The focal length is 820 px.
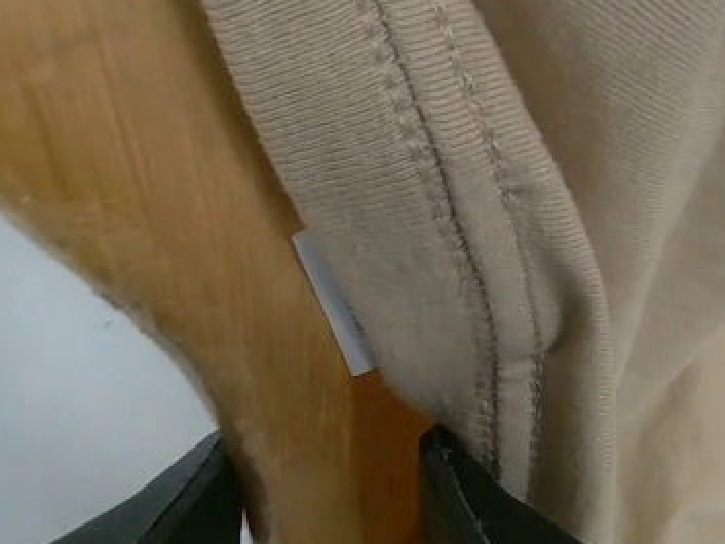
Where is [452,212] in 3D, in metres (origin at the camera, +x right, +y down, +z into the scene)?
(0.011, -0.007, 0.100)

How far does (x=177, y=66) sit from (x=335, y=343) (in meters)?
0.048

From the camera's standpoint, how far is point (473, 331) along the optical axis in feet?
0.371

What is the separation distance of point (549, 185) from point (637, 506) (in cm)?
23.5

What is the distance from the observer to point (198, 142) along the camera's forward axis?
0.094 m

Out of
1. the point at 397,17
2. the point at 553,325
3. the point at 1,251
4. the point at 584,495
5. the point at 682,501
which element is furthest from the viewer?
the point at 1,251

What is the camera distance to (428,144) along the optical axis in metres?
0.094

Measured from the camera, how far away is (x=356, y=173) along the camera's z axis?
0.319 feet

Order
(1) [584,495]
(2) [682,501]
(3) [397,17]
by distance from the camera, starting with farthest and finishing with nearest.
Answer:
(2) [682,501] → (1) [584,495] → (3) [397,17]

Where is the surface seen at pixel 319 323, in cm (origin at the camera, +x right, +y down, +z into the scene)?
(-0.6, 0.7, 11.6)

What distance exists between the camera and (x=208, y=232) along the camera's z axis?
99 mm

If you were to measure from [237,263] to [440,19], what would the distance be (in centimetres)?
3.8

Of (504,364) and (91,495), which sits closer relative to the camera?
(504,364)

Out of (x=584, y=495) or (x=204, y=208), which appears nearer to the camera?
(x=204, y=208)

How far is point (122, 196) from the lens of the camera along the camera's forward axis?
90 millimetres

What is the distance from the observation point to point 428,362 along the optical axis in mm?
121

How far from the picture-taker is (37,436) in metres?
0.358

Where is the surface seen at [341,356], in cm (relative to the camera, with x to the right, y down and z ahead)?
(-0.3, 1.3, 12.2)

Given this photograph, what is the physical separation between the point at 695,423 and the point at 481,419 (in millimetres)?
205

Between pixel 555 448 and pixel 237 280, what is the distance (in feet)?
0.210

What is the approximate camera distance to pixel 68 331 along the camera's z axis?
37.4cm

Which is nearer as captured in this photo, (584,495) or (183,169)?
(183,169)

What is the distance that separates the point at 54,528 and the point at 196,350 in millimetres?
282
